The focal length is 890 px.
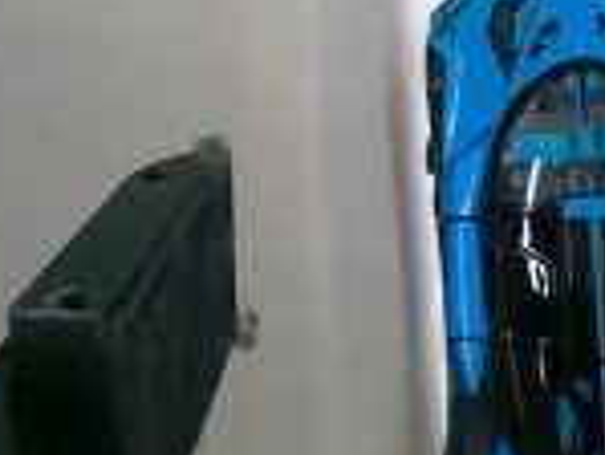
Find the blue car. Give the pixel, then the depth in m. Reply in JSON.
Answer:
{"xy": [594, 327], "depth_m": 0.167}

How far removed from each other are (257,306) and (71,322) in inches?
6.13

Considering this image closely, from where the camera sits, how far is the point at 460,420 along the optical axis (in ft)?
0.59

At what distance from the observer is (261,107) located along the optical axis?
0.23 m

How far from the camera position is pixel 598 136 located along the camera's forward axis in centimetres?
17.1

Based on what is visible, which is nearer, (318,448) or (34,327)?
(34,327)

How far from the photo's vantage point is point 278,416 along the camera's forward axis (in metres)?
0.22

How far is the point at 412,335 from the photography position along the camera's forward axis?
0.21 meters

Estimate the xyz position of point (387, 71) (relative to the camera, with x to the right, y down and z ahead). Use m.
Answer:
(0.022, -0.039, 0.220)

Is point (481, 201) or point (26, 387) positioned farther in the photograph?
point (481, 201)

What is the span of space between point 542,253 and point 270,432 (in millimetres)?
87

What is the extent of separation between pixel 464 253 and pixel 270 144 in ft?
0.22

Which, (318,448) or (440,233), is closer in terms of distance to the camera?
(440,233)

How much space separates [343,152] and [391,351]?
5.0 centimetres

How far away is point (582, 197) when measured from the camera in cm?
16.9

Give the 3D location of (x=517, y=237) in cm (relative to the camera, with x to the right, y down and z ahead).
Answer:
(4.3, 0.2, 17.4)

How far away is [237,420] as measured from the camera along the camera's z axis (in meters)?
0.23

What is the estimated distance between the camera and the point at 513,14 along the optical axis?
0.603 ft
